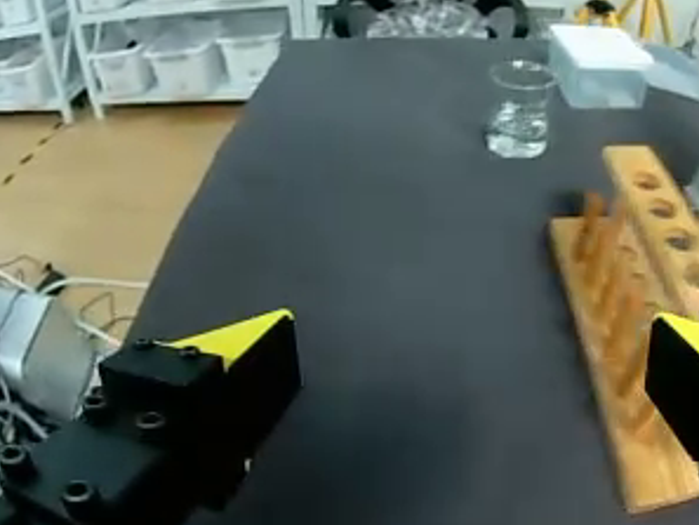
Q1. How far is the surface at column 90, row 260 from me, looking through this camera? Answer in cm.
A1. 155.4cm

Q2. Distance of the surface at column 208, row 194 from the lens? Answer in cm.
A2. 46.5cm

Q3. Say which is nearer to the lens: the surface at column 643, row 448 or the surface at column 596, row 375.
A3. the surface at column 643, row 448

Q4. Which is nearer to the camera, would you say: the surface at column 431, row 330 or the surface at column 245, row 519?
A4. the surface at column 245, row 519

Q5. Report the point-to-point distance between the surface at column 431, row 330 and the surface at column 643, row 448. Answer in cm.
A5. 15.7cm

